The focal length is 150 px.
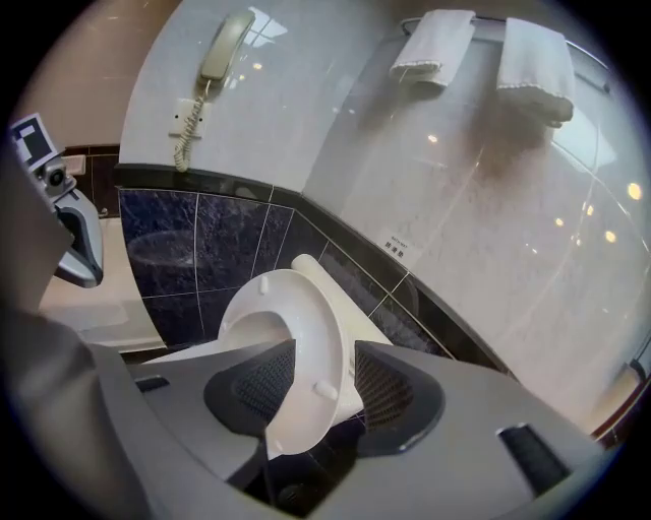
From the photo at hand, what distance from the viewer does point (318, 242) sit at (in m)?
0.485

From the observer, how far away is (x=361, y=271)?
0.377 m

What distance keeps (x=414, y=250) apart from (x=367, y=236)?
0.381 ft

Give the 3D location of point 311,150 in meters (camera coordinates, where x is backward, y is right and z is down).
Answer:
(-0.450, -0.050, -0.389)

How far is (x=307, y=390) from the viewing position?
176 mm

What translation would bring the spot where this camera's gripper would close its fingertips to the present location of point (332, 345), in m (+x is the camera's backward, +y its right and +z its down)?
(-0.088, 0.014, 0.057)

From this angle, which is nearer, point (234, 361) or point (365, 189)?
point (234, 361)

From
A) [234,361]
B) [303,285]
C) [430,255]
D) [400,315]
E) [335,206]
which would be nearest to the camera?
[234,361]

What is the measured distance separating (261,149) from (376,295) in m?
0.510

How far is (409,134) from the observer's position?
26.0cm

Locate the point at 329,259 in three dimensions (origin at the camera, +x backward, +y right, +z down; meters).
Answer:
(-0.457, 0.007, -0.017)

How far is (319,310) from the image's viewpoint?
215 mm

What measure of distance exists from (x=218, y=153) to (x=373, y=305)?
0.563 meters

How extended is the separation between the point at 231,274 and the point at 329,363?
566mm

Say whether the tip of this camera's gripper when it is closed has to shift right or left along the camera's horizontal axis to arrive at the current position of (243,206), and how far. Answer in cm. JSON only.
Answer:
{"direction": "left", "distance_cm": 26.2}

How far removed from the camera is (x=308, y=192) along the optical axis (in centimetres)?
51.2

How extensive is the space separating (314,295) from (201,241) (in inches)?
18.03

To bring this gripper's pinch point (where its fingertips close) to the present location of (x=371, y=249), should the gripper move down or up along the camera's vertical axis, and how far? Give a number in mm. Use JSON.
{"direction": "up", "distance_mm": 90}

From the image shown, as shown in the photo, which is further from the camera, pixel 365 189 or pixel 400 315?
pixel 365 189

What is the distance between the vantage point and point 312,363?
0.186 m

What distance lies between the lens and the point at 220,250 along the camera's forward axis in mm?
484

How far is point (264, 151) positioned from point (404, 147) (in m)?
0.376

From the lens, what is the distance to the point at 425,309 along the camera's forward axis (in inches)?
10.65

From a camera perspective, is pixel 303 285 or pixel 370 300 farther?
pixel 370 300

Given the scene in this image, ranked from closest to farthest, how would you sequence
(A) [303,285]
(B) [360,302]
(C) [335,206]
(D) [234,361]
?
(D) [234,361]
(A) [303,285]
(B) [360,302]
(C) [335,206]

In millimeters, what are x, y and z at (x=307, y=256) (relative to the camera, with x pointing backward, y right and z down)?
(-455, -57, -26)

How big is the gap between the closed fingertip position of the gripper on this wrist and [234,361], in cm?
5.9
